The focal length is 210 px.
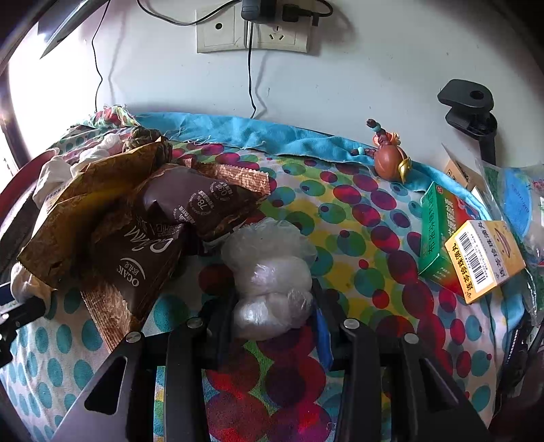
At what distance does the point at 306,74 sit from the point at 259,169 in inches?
6.40

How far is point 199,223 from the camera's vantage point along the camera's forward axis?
95 millimetres

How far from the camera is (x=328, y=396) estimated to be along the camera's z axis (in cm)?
8.6

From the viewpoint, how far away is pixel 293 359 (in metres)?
0.10

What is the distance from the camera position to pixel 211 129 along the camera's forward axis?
0.853ft

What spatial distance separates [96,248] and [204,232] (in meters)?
0.07

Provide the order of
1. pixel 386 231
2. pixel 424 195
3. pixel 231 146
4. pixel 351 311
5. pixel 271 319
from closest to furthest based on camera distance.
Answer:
pixel 271 319
pixel 351 311
pixel 386 231
pixel 424 195
pixel 231 146

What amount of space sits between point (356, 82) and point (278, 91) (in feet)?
0.37

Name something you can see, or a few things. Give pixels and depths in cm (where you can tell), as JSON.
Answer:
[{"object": "white wall", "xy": [339, 88], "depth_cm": 22.7}, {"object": "dark plug", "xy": [260, 8]}, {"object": "black clamp bracket", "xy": [470, 108]}, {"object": "double socket plate", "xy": [276, 38]}]

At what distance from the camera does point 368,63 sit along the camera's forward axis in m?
0.18

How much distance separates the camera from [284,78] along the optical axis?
237 mm

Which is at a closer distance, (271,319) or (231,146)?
(271,319)

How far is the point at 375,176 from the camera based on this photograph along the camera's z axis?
8.38 inches

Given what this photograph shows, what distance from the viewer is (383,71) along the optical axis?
18.5cm

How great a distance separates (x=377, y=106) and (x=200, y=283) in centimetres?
30.0

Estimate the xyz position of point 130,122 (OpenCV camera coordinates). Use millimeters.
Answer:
(-244, -190, 268)

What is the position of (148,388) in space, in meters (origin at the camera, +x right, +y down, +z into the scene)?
(-0.045, 0.057, 0.050)

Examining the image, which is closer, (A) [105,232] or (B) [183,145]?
(A) [105,232]
